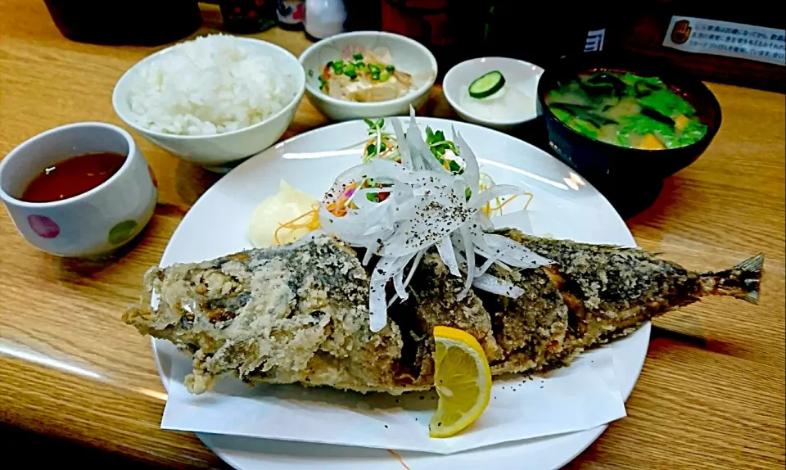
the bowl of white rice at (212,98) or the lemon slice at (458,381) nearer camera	lemon slice
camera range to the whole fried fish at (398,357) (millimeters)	330
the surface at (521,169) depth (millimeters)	450
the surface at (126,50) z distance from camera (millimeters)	584
